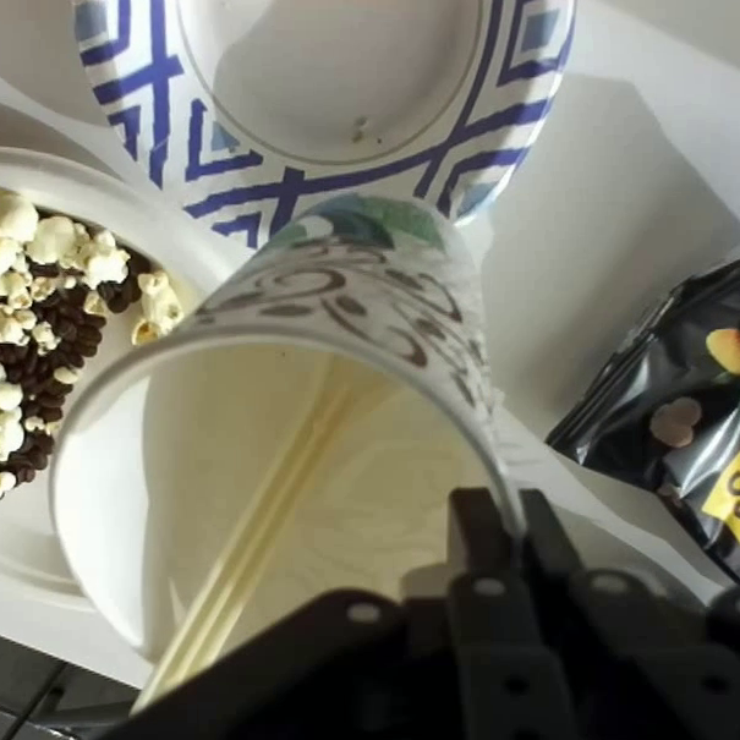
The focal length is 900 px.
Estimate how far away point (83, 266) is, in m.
0.346
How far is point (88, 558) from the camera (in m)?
0.171
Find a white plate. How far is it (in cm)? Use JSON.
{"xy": [281, 102], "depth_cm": 31.0}
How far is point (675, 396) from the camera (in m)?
0.318
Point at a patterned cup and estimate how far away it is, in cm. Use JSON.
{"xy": [270, 444], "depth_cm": 20.0}
